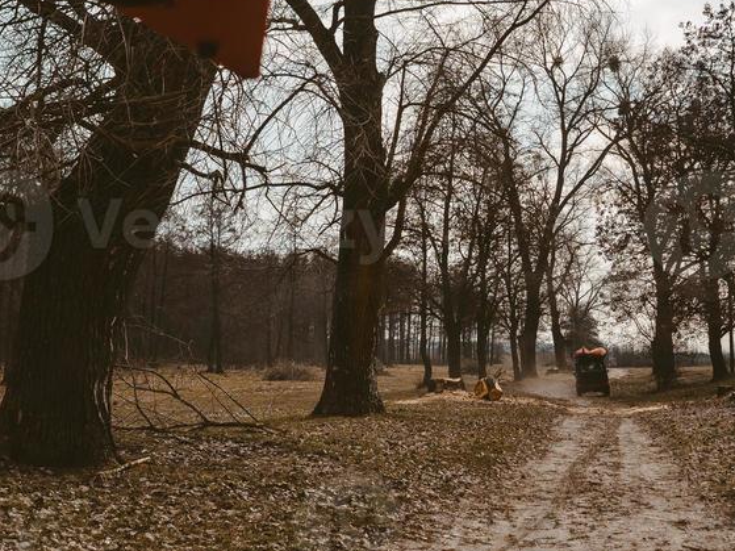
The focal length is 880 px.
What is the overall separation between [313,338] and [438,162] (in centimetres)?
6182

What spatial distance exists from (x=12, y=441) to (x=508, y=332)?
4122 centimetres

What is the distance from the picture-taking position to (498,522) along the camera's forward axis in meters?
10.4

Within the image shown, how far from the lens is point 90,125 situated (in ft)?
26.5

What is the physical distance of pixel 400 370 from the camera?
223 feet

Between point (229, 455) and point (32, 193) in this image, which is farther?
point (229, 455)

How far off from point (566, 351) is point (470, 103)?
51305mm

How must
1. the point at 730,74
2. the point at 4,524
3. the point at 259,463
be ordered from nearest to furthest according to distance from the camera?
1. the point at 4,524
2. the point at 259,463
3. the point at 730,74

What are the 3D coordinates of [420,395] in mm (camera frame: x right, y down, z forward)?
(1873, 4058, 29785)

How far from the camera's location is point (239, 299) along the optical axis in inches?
1931

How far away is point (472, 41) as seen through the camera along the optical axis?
14.2 metres

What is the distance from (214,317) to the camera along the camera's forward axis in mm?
45702

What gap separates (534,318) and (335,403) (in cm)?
2150

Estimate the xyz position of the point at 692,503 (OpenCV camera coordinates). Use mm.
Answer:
(4314, 3009, 11330)

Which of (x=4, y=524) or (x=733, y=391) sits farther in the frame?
(x=733, y=391)

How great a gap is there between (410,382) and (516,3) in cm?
3426

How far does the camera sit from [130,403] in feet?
52.6

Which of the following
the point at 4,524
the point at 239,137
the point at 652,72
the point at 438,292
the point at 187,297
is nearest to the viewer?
the point at 4,524

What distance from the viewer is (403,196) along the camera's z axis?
18.1 meters

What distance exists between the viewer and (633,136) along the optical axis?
28651 mm

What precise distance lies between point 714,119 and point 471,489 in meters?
19.0

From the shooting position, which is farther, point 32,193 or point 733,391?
point 733,391

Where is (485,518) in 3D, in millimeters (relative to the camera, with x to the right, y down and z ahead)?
(1470, 2961, 10646)
